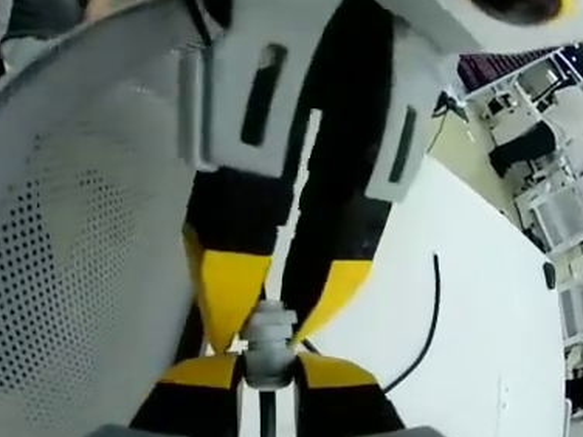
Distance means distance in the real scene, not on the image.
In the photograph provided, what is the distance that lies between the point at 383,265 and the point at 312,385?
0.373m

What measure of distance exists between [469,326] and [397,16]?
1.828 ft

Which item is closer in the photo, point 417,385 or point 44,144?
point 44,144

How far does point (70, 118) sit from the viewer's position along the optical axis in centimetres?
10.1

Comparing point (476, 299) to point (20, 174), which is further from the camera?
point (476, 299)

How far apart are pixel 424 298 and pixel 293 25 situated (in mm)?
469

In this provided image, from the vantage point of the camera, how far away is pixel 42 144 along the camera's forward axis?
0.090 meters

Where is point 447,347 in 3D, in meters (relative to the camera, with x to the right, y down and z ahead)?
(0.245, 0.202, 0.443)

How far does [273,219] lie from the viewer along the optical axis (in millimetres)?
88

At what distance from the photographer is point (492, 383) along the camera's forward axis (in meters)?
0.472

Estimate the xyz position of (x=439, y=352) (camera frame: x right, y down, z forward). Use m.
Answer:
(0.225, 0.202, 0.429)

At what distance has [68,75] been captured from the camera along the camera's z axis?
3.57 inches

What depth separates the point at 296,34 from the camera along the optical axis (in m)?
0.072

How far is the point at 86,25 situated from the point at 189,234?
0.091m

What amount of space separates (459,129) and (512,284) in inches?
123.74

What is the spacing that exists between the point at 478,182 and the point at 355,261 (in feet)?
10.835

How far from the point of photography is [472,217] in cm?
66.7

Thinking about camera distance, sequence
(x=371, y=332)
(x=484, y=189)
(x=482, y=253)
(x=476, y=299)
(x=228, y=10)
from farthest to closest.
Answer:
1. (x=484, y=189)
2. (x=482, y=253)
3. (x=476, y=299)
4. (x=371, y=332)
5. (x=228, y=10)

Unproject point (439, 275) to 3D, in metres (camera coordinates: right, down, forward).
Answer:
(0.249, 0.095, 0.505)

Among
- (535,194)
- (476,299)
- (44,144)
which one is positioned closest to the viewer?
(44,144)

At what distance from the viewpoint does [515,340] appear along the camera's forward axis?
1.893 ft

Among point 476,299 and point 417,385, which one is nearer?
point 417,385

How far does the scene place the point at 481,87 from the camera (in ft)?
1.594
